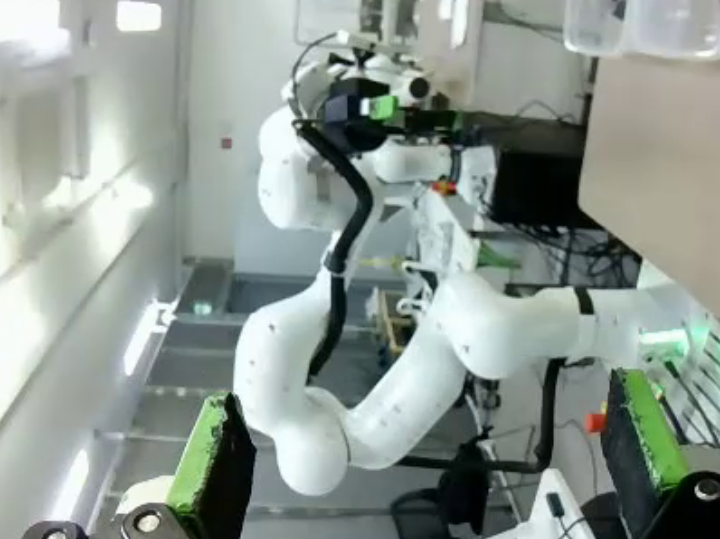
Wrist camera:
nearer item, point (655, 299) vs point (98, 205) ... point (655, 299)
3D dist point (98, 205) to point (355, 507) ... 2.43 metres
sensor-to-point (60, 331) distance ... 3.49 metres
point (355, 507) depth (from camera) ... 3.70 metres
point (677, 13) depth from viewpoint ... 0.74 metres
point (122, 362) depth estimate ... 4.36 metres
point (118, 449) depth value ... 4.14 metres
